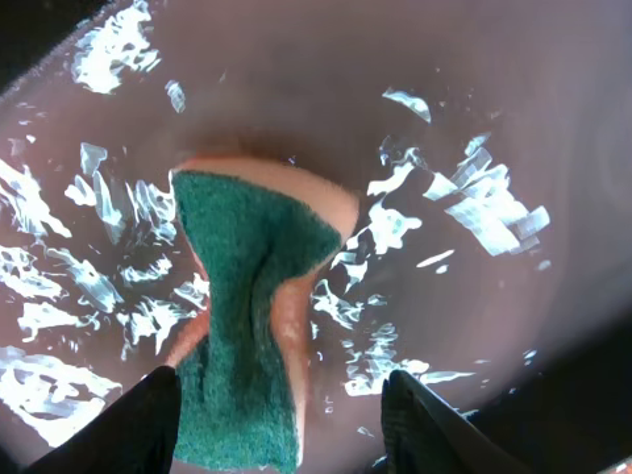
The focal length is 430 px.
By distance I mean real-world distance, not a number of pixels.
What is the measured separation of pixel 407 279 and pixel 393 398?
2.30 inches

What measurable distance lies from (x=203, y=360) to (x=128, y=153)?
2.58 inches

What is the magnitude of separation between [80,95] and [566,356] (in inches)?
7.01

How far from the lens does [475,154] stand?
0.441ft

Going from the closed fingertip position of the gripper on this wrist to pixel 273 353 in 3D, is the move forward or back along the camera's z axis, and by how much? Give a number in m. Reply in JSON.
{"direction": "forward", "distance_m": 0.027}

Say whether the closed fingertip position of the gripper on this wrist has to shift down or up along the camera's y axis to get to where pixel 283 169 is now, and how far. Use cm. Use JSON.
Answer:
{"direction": "up", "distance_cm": 5.4}

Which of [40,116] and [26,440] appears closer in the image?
[40,116]

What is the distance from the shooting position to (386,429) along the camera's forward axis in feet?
0.309

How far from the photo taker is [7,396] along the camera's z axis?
0.462ft

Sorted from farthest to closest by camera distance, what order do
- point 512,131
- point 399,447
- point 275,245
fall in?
point 512,131
point 275,245
point 399,447

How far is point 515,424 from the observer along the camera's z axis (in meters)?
0.145

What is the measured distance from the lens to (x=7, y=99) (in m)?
0.117

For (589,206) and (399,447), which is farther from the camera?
(589,206)

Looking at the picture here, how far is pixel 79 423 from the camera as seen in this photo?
0.146m

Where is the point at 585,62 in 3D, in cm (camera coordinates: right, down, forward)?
(7.8, -5.1, 13.1)

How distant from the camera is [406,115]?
0.130m

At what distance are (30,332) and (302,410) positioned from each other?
0.094m

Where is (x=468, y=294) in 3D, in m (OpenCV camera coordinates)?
(0.050, 0.019, 0.145)

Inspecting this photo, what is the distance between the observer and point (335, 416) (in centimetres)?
15.3

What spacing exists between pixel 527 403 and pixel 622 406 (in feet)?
0.085

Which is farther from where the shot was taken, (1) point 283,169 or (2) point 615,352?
(2) point 615,352

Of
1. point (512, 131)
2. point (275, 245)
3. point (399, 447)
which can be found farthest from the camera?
point (512, 131)

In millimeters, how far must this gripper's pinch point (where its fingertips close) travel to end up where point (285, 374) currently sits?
30

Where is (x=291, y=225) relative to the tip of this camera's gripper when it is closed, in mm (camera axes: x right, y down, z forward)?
(2, -37, 17)

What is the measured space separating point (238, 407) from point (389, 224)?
7.1 cm

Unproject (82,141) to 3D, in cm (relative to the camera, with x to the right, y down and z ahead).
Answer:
(-7.1, -2.9, 12.3)

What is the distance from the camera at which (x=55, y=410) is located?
0.144 meters
